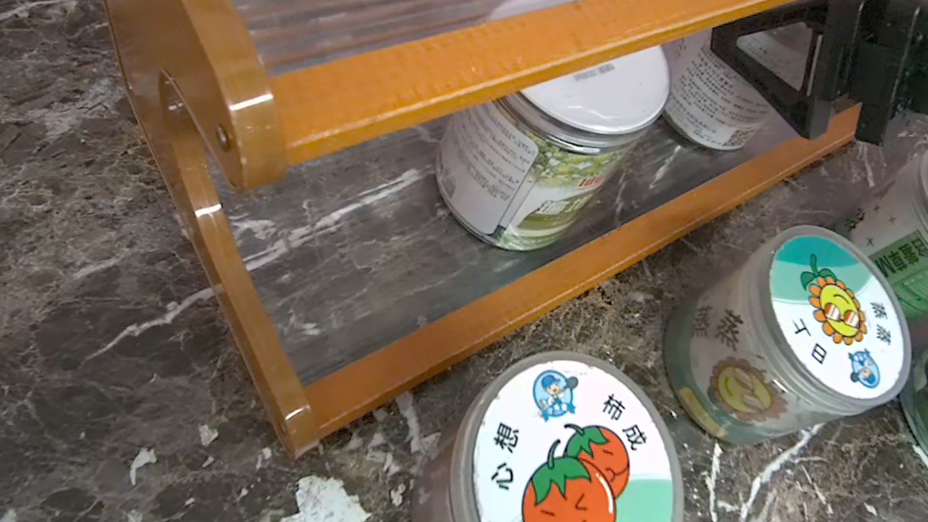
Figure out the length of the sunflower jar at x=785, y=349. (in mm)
~115mm
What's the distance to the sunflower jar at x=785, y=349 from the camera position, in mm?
~274mm
